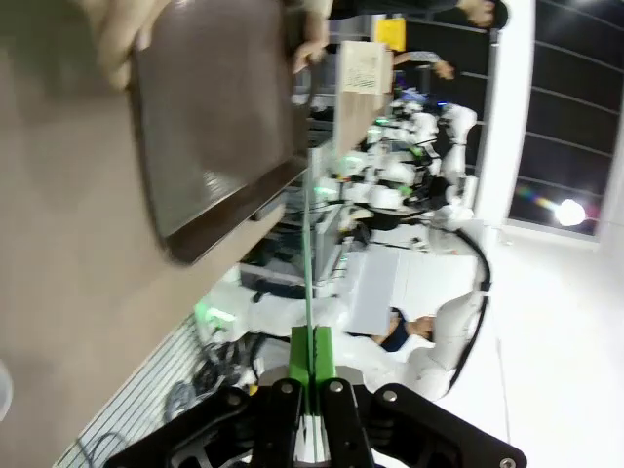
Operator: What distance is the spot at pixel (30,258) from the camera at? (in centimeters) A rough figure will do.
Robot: 31 centimeters
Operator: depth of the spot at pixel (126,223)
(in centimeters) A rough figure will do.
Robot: 47 centimeters
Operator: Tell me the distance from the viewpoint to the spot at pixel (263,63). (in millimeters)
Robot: 418 millimeters
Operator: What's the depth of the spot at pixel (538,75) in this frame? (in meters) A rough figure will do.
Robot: 4.55 meters
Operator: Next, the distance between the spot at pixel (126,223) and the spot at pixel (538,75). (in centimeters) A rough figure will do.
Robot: 635 centimeters
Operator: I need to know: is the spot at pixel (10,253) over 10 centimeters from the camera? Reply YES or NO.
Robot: YES
